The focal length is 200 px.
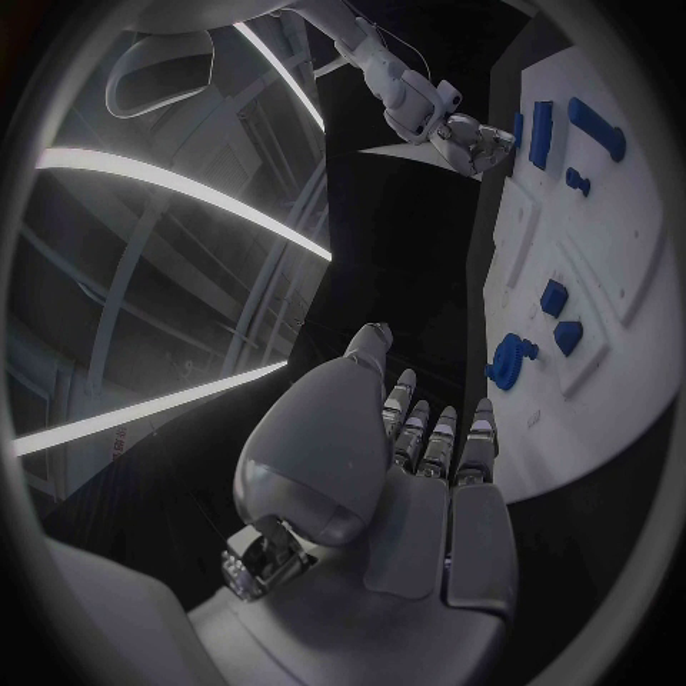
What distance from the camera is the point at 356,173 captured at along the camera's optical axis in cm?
117.9

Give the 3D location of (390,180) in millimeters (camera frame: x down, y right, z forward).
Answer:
(-877, 308, 1092)

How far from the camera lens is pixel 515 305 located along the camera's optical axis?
0.176 m

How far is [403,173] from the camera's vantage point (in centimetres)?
101.0

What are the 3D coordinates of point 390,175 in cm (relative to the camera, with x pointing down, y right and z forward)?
(-89.3, 30.4, 106.2)

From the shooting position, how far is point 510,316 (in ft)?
0.601

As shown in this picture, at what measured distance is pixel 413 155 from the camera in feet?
2.934

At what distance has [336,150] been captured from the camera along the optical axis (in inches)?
44.12

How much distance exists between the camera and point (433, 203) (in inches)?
40.97

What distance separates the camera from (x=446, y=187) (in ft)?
3.029

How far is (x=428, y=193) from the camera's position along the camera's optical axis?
1.016 m
